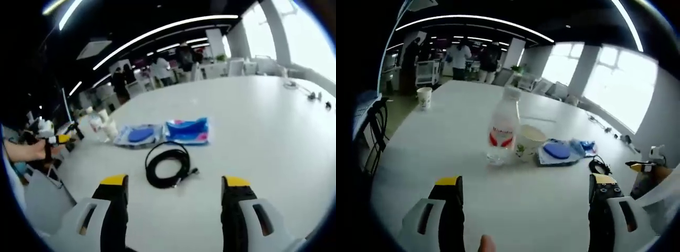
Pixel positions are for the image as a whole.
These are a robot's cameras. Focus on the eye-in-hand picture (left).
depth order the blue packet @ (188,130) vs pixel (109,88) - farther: pixel (109,88)
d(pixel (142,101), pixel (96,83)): 4.802 meters
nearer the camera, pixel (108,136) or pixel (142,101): pixel (108,136)
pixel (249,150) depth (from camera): 0.207 meters
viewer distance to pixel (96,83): 3.899 meters
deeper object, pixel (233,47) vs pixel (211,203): pixel (233,47)
